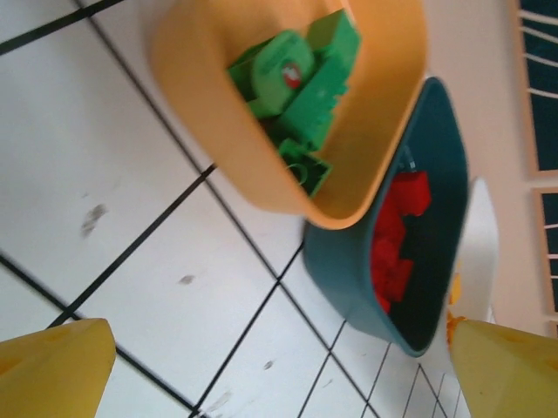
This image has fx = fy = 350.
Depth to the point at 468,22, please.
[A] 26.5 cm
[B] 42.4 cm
[B] 42.4 cm

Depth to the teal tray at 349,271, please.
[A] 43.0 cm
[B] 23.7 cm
[B] 23.7 cm

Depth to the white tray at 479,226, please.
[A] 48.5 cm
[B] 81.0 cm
[A] 48.5 cm

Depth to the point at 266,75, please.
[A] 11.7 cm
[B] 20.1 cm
[B] 20.1 cm

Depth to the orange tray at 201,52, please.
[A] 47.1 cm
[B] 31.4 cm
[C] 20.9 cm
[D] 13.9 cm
[D] 13.9 cm

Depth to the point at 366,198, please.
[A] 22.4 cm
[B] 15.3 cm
[A] 22.4 cm

